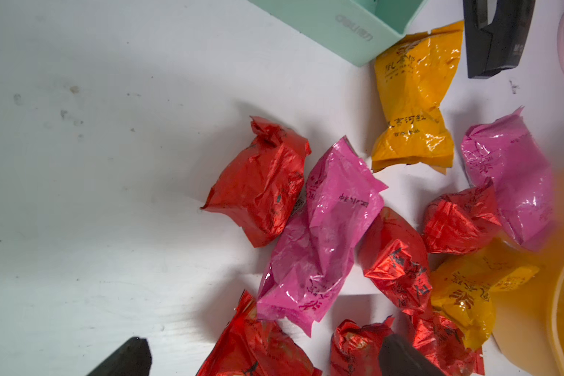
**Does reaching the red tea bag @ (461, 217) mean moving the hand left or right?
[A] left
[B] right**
B

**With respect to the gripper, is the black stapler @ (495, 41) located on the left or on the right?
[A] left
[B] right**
B

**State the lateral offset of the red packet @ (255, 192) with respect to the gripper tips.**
0.3 inches to the left.

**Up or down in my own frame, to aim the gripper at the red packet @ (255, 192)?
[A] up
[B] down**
A

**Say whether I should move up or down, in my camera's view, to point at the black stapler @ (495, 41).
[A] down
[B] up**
B

